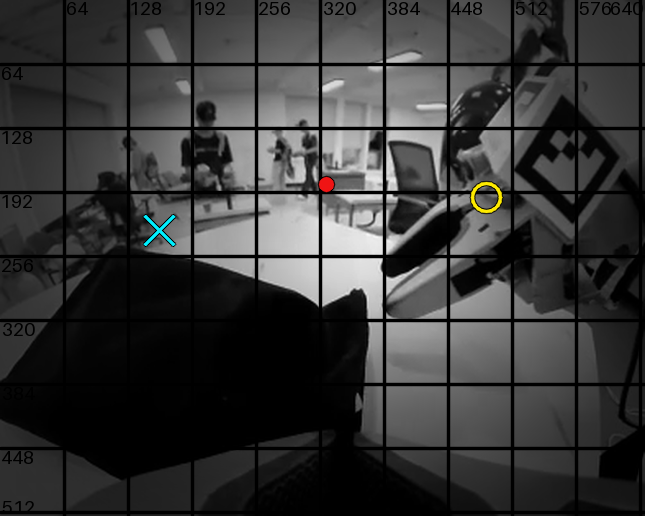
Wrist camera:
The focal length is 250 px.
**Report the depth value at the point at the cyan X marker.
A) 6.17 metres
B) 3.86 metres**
B

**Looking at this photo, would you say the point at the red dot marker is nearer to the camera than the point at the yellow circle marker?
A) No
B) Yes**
A

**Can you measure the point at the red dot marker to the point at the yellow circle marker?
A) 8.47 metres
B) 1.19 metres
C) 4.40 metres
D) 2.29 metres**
C

